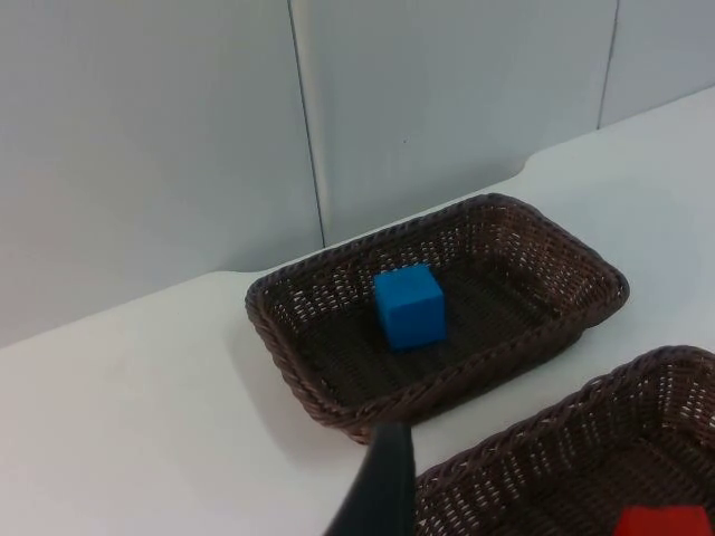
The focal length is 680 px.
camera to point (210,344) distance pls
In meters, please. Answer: Approx. 0.650 meters
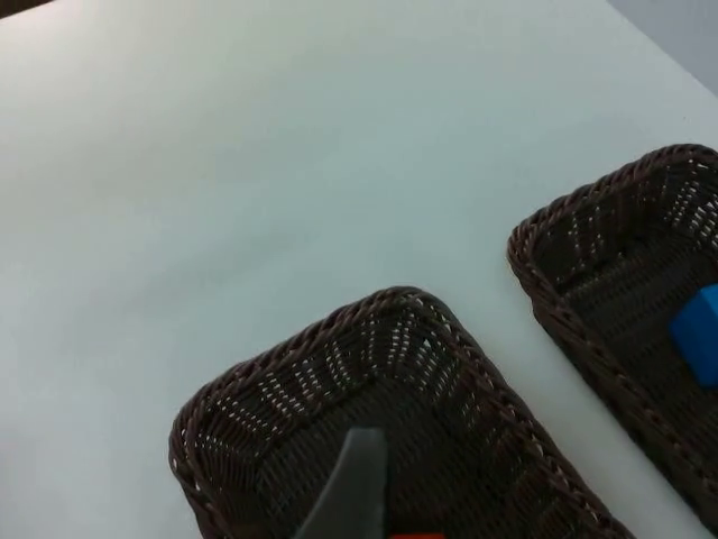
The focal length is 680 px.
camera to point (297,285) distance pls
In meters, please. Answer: Approx. 0.518 meters
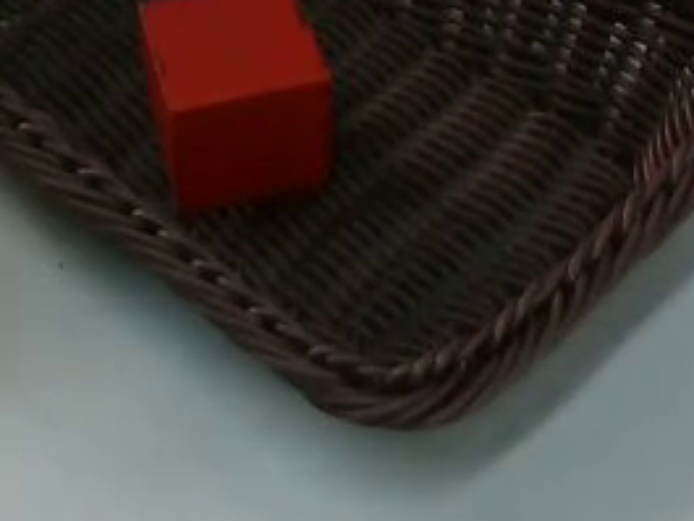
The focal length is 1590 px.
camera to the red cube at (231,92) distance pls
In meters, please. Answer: Approx. 0.471 meters
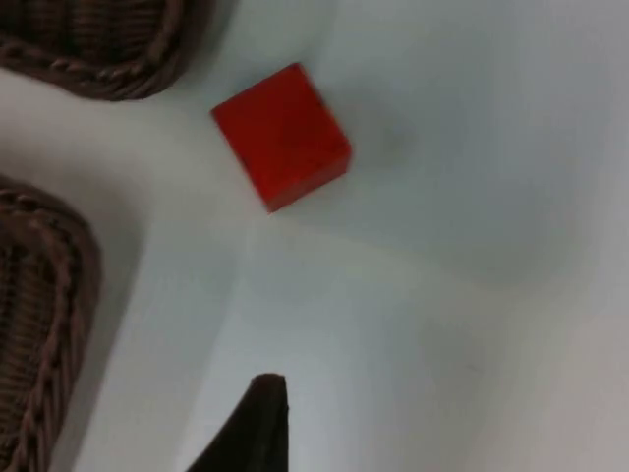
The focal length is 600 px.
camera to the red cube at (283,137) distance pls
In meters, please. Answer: Approx. 0.276 meters
